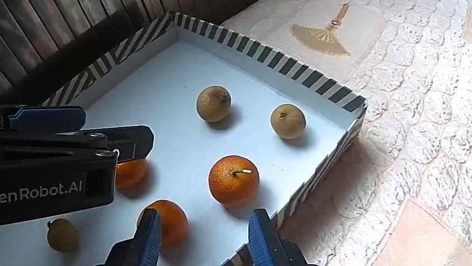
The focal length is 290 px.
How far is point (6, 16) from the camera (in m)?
0.21
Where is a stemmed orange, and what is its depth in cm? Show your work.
Location: (234, 180)
Opposite edges: (223, 157), (244, 204)
Size in the image = √((244 − 223)² + (204 − 157)²) = 51 px
Actual size ≈ 3.1 cm
Distance = focal length × actual size ÷ size in the image = 290 × 3.1 ÷ 51 = 17.6 cm
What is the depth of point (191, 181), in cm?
20.2
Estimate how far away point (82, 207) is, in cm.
8.5
